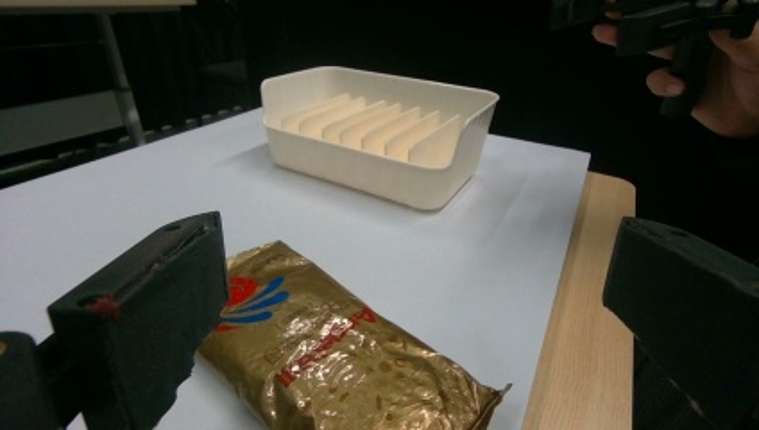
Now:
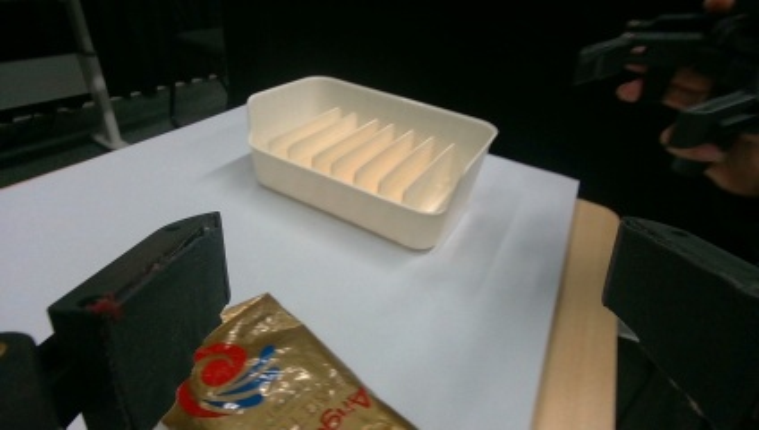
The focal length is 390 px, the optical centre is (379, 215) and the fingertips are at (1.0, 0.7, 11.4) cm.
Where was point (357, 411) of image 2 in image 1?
[361, 324]
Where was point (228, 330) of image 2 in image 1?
[242, 268]
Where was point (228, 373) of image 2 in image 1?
[240, 296]
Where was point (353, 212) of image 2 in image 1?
[363, 179]
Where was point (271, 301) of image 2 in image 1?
[282, 245]
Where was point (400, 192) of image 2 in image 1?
[406, 152]
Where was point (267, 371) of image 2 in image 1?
[277, 295]
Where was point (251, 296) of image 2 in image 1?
[265, 242]
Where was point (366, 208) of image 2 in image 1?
[374, 173]
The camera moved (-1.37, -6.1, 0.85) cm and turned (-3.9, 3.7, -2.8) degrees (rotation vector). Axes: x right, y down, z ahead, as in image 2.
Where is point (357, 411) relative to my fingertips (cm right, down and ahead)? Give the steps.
In image 1: (361, 324)
Lens distortion: small
Without the rotation = (361, 324) rotated by (3.9, -3.7, 2.8) degrees = (332, 295)
Shift in y = 295 - 411 = -116 px
Pixels from centre = 295 - 215 = 80 px
Depth = (focal length · move down - pixels from centre · move ahead) / shift = (390 · (-6.1) - 80 · 0.85) / (-116) = (-2379 - 68) / (-116) = -2447 / (-116) = 21.1 cm
Right of the camera = (x - centre x) · depth / focal length = (357 - 379) · 21.1 / 390 = -1.2 cm
Down from the camera = (y - centre y) · depth / focal length = (411 - 215) · 21.1 / 390 = 10.6 cm
From the fingertips = (right, down, depth) - fingertips = (-1.2, 10.6, 21.1) - (1.0, 0.7, 11.4) = (-2.2, 9.9, 9.7) cm
Would the fingertips close on that exact spot? no
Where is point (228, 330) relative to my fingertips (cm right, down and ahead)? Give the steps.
In image 1: (242, 268)
Lens distortion: small
Without the rotation = (242, 268) rotated by (3.9, -3.7, 2.8) degrees = (212, 235)
Shift in y = 235 - 330 = -95 px
Pixels from centre = 235 - 215 = 20 px
Depth = (focal length · move down - pixels from centre · move ahead) / shift = (390 · (-6.1) - 20 · 0.85) / (-95) = (-2379 - 17) / (-95) = -2396 / (-95) = 25.2 cm
Right of the camera = (x - centre x) · depth / focal length = (228 - 379) · 25.2 / 390 = -9.8 cm
Down from the camera = (y - centre y) · depth / focal length = (330 - 215) · 25.2 / 390 = 7.4 cm
From the fingertips = (right, down, depth) - fingertips = (-9.8, 7.4, 25.2) - (1.0, 0.7, 11.4) = (-10.8, 6.7, 13.8) cm
Would the fingertips close on that exact spot? no
